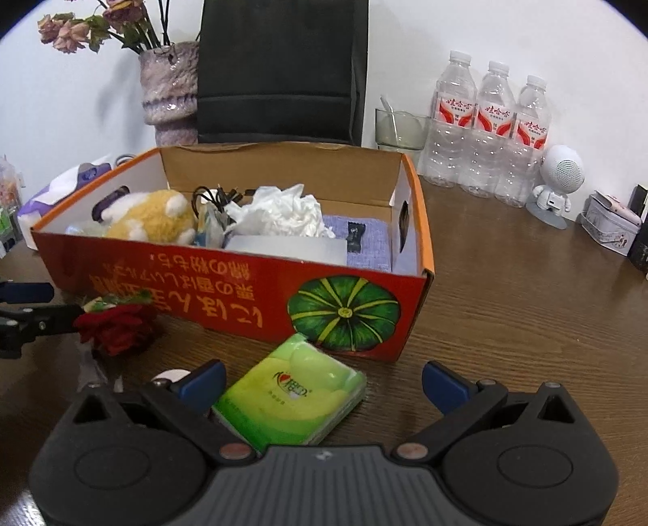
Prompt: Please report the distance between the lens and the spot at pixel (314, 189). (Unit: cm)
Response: Roughly 34.6 cm

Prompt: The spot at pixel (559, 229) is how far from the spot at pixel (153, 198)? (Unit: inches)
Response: Roughly 21.8 in

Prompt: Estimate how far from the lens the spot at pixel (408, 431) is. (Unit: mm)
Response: Roughly 146 mm

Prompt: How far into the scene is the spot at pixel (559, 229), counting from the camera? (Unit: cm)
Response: Roughly 37.2 cm

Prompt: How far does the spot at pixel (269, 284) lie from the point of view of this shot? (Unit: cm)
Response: Roughly 15.1 cm

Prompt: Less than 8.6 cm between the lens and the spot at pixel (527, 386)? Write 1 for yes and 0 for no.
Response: 0

